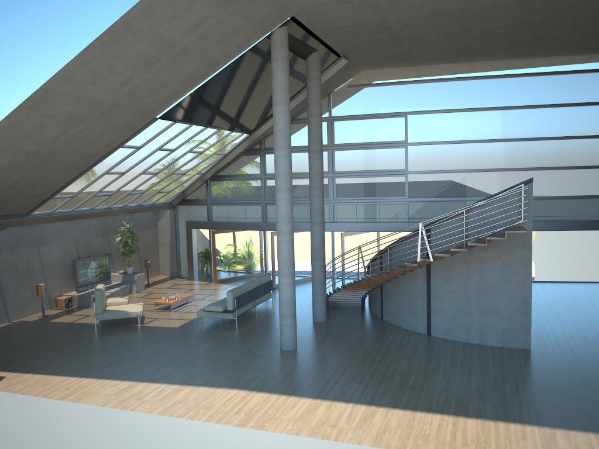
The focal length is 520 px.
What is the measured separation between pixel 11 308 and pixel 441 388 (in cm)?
1185

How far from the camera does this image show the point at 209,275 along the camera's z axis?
20.8 meters

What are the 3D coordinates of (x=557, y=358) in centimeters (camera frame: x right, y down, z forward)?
(518, 270, 1042)

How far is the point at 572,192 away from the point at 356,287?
7.67m

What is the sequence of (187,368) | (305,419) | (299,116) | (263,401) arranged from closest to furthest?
(305,419) < (263,401) < (187,368) < (299,116)

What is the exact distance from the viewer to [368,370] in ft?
33.1

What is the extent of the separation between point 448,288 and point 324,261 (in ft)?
10.9

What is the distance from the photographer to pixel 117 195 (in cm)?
1579

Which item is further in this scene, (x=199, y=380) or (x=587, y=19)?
(x=587, y=19)

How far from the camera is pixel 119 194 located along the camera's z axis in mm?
15738

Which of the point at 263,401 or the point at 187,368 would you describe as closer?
the point at 263,401

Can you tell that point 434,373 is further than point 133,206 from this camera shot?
No

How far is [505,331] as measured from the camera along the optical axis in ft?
36.5

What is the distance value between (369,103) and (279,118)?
21.3 ft

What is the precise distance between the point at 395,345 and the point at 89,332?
25.1ft

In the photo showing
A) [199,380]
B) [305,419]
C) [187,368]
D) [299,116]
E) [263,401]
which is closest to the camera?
[305,419]

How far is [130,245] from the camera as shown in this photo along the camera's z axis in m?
18.0

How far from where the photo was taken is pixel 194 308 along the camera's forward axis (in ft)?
50.6

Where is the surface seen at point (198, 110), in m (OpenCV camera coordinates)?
(-2.49, -2.80, 12.72)

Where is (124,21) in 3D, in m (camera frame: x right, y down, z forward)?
(-2.72, -3.17, 8.09)

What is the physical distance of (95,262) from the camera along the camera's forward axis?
17048 millimetres

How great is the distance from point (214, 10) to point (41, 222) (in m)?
8.54

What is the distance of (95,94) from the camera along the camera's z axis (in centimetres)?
969
